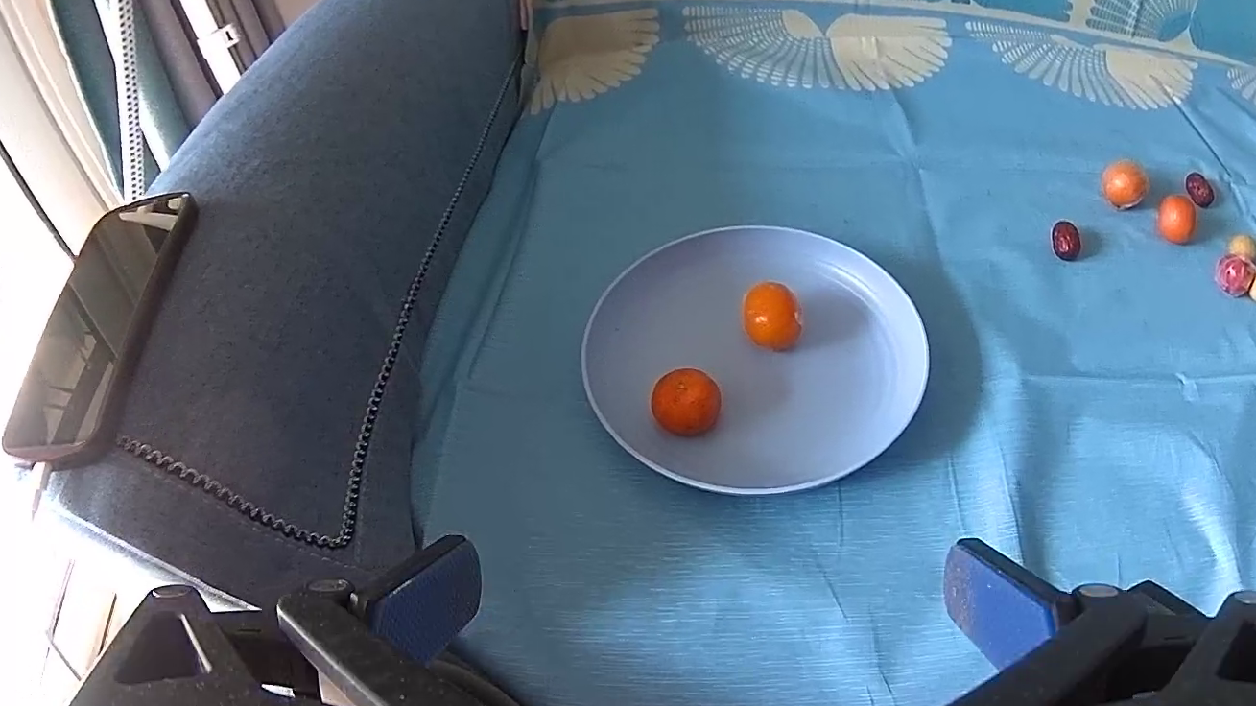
[INFO] blue sofa armrest pixel: <288, 269>
[INFO] the pale blue plate span across: 199 mm
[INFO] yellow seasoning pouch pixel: not found
